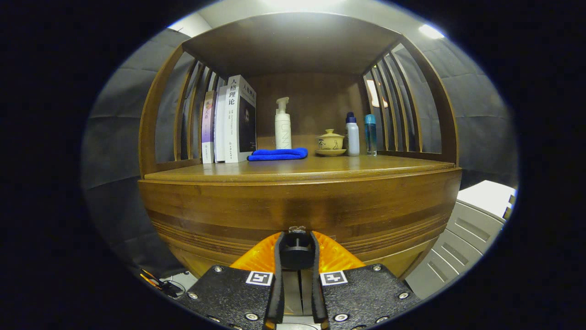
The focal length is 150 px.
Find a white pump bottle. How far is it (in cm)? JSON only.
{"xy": [281, 117], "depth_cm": 37.2}
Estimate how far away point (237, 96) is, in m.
0.299
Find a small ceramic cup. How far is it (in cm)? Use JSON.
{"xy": [330, 140], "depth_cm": 36.7}
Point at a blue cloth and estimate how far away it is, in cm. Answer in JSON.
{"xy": [281, 154], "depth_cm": 35.0}
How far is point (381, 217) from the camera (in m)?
0.149
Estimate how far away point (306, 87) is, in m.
0.451
